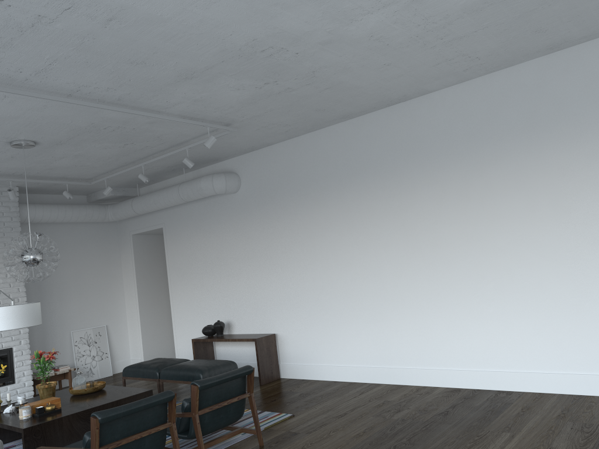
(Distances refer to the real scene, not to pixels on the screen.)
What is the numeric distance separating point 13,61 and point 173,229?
5.07m

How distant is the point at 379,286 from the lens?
618 centimetres

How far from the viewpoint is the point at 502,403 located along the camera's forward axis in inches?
191

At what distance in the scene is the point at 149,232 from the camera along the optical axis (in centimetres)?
947

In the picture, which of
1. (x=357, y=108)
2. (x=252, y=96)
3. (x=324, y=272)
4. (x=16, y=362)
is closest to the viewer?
(x=252, y=96)

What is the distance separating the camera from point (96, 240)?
9.34 m

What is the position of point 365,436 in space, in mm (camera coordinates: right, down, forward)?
(560, 1806, 4417)

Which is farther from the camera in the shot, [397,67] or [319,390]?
[319,390]

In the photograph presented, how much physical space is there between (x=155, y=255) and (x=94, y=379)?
2398 mm

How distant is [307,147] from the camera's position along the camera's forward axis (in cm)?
685

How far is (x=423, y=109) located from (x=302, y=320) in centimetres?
313

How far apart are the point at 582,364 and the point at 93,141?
5642mm

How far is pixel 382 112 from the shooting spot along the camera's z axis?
612cm

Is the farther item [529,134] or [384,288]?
[384,288]

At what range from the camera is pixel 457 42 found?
14.5 feet

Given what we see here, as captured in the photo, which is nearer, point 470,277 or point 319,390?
point 470,277

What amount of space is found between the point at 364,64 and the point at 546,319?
299 cm

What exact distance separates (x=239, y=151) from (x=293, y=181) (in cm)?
97

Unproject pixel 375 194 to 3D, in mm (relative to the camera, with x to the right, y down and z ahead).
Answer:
(906, -353, 6201)

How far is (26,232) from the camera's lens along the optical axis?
8.44 meters

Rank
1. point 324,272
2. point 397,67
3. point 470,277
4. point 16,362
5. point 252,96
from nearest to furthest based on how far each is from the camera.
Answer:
1. point 397,67
2. point 252,96
3. point 470,277
4. point 324,272
5. point 16,362

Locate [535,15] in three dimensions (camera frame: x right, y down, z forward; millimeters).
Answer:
(1850, -1639, 4066)

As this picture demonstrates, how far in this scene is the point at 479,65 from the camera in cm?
504
